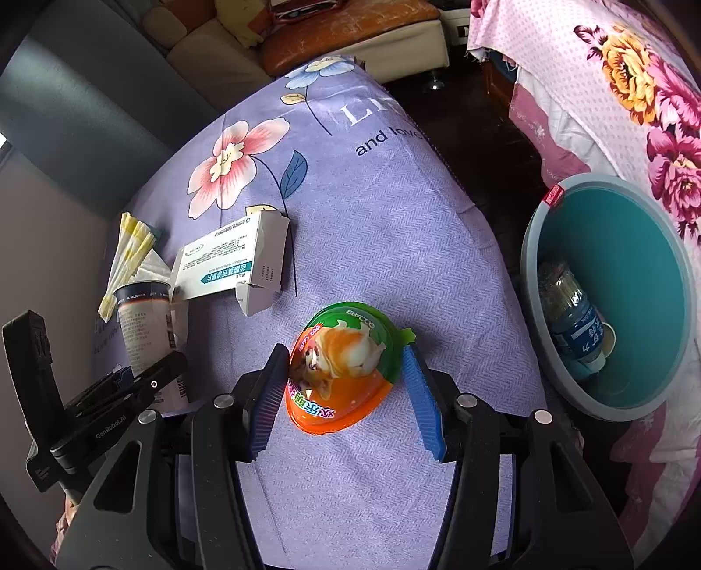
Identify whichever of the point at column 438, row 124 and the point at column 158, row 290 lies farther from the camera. point at column 438, row 124
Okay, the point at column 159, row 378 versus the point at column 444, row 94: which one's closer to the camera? point at column 159, row 378
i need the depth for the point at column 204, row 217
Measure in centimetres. 26.9
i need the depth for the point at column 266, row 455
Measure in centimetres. 15.5
